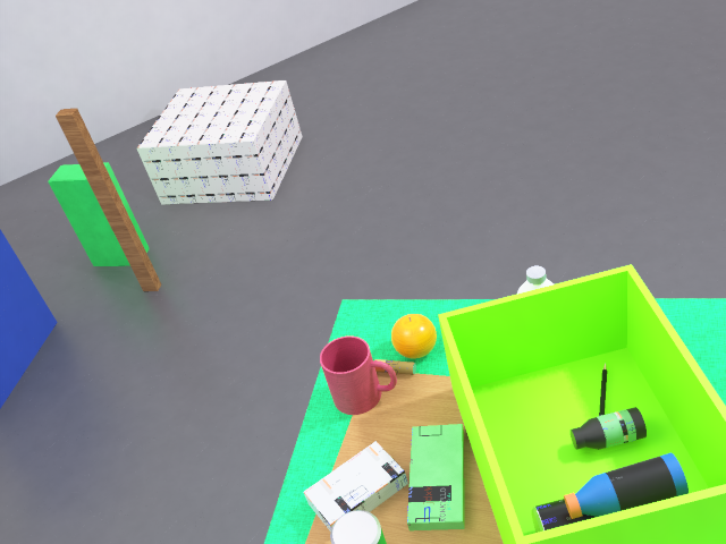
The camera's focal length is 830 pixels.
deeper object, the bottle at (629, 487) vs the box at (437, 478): The box
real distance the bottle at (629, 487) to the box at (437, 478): 0.29 m
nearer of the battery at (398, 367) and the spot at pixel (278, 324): The battery at (398, 367)
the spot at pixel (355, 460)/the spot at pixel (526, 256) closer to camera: The spot at pixel (355, 460)
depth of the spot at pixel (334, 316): 2.88 m
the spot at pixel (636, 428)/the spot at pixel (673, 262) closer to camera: The spot at pixel (636, 428)
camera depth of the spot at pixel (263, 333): 2.89 m
